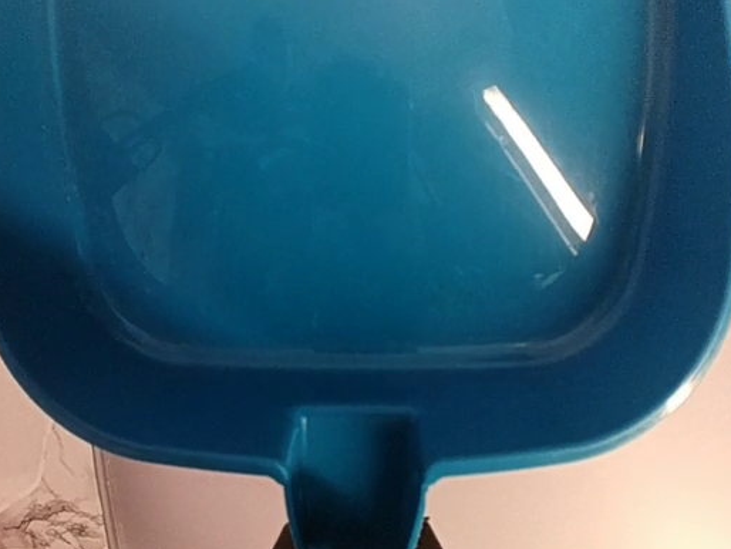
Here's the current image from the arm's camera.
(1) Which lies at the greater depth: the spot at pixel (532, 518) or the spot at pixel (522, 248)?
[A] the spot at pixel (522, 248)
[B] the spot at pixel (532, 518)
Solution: B
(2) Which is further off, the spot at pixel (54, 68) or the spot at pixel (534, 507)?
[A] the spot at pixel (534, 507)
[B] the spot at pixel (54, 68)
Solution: A
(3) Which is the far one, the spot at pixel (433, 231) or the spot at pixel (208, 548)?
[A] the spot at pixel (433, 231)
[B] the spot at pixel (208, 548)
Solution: B
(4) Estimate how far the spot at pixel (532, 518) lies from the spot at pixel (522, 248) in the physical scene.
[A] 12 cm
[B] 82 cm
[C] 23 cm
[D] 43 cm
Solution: D
